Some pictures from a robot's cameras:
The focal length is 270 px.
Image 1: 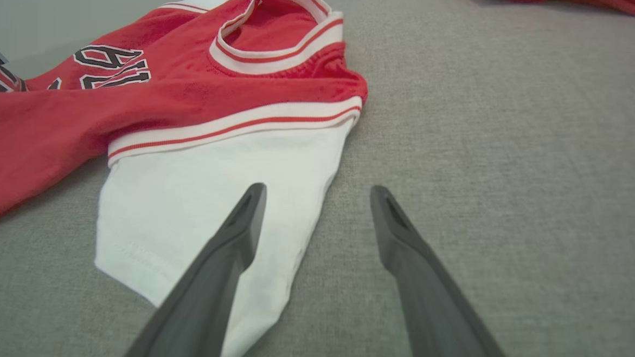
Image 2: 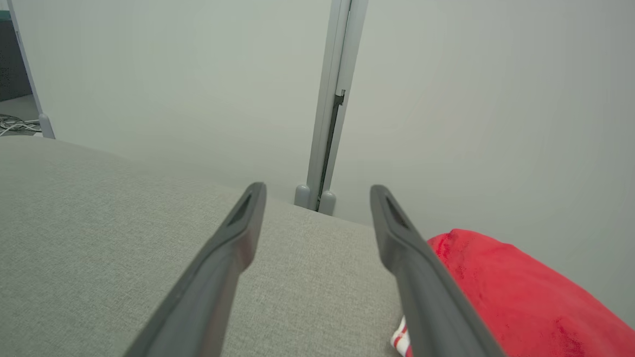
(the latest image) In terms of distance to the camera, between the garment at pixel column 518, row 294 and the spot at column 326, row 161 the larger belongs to the spot at column 326, row 161.
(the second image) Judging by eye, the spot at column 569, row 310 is 20.6 cm from the camera.
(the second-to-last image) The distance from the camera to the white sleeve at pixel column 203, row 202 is 13.8 cm.
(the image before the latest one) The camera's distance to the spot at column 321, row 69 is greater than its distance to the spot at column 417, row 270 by 9.8 cm.
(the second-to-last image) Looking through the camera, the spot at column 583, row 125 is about 13.5 cm away.
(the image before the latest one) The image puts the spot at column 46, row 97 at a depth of 17.9 cm.
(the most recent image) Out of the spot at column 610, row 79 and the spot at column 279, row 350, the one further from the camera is the spot at column 610, row 79.
